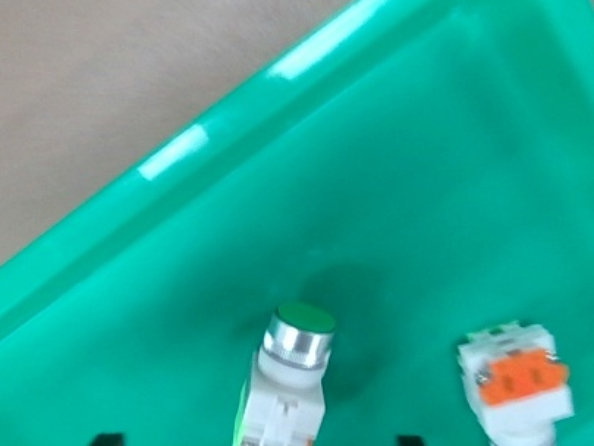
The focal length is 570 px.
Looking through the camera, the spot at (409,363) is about 25.6 centimetres away.
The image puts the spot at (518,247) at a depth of 24.5 centimetres.
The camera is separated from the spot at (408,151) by 23.2 centimetres.
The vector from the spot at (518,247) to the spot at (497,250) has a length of 0.9 centimetres.
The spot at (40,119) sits 22.3 centimetres from the camera.
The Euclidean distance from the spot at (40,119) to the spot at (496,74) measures 18.1 centimetres.
